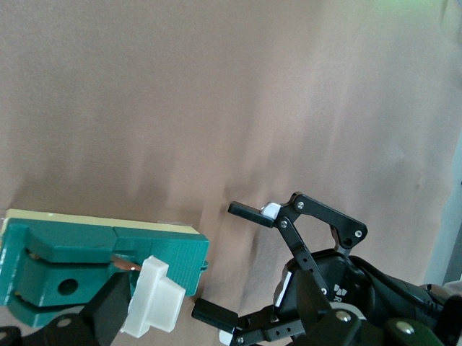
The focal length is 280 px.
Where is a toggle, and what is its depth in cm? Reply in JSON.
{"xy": [155, 295], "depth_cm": 13.5}
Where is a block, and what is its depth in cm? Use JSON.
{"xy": [94, 255], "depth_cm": 14.2}
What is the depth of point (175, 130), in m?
0.203
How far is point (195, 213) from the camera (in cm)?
22.7
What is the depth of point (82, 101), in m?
0.165
